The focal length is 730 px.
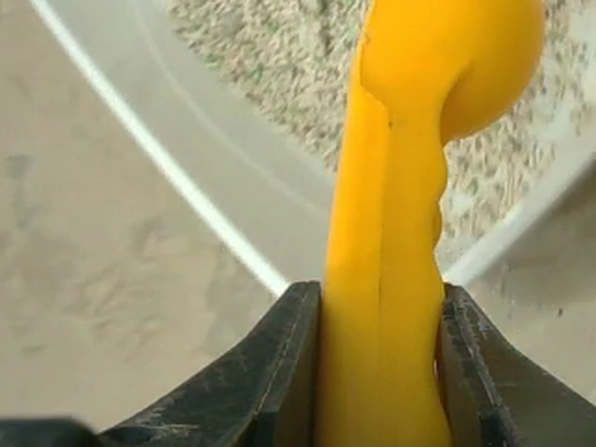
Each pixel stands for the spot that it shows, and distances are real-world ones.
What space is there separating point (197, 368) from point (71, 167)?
174mm

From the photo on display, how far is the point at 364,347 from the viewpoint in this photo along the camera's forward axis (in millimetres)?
120

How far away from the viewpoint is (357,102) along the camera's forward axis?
157 mm

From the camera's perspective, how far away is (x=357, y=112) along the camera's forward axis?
156mm

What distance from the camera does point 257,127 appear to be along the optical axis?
0.374 m

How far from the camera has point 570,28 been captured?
0.918 ft

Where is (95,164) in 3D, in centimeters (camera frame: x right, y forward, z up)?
(-13.0, 49.4, 3.9)

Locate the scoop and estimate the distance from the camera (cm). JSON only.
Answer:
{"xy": [457, 38], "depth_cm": 16.0}

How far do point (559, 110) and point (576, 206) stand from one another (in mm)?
39

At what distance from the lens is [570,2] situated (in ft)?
0.917

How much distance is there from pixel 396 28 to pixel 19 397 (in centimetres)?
47.7

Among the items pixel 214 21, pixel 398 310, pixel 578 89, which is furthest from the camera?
pixel 214 21

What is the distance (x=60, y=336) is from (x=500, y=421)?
47.9cm

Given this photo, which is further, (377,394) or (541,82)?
(541,82)

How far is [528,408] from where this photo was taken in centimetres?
8.2

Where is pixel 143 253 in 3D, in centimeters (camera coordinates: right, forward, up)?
(-9.2, 45.9, -1.8)

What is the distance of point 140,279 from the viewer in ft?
1.515

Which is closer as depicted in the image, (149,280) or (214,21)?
(214,21)
